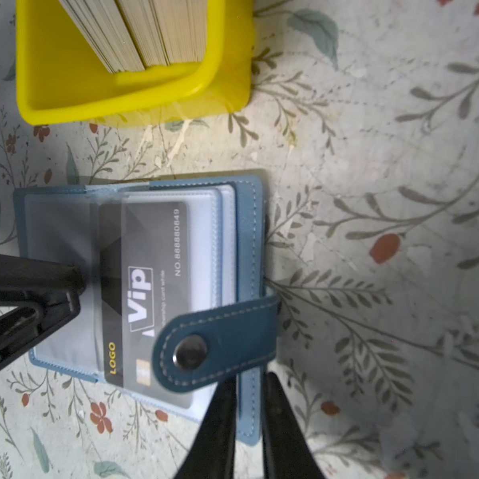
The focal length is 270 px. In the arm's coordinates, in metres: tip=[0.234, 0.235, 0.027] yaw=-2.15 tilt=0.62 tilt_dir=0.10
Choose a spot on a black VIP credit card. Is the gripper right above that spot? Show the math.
Black VIP credit card: at (141, 230)
Spot straight below the gripper: (271, 365)
Offset right in the picture ~ -0.051 m
Offset up in the picture ~ 0.052 m
Picture right, in the arm's axes = (cos(yaw), sin(yaw)) = (cos(-2.15), sin(-2.15)) = (-0.547, -0.837)
Picture up, in the arm's axes = (-sin(yaw), cos(yaw)) = (0.837, -0.547)
Move = offset right * picture right + offset up * picture up = -0.051 * (-0.547, -0.837) + 0.052 * (0.837, -0.547) = (0.071, 0.014) m
Goal = tip + move = (0.234, 0.235) + (0.071, 0.014) = (0.305, 0.249) m
Distance to move = sqrt(0.071**2 + 0.014**2) = 0.072 m
Lined up (within 0.02 m)? 0.072 >= 0.02, so no
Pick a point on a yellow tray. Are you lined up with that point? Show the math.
Yellow tray: at (67, 88)
Spot straight below the gripper: (271, 365)
Offset right in the picture ~ -0.083 m
Offset up in the picture ~ 0.110 m
Picture right, in the arm's axes = (cos(yaw), sin(yaw)) = (cos(-2.15), sin(-2.15)) = (-0.547, -0.837)
Picture up, in the arm's axes = (-sin(yaw), cos(yaw)) = (0.837, -0.547)
Move = offset right * picture right + offset up * picture up = -0.083 * (-0.547, -0.837) + 0.110 * (0.837, -0.547) = (0.137, 0.009) m
Goal = tip + move = (0.234, 0.235) + (0.137, 0.009) = (0.371, 0.244) m
Distance to move = sqrt(0.137**2 + 0.009**2) = 0.137 m
Lined up (within 0.02 m)? 0.137 >= 0.02, so no
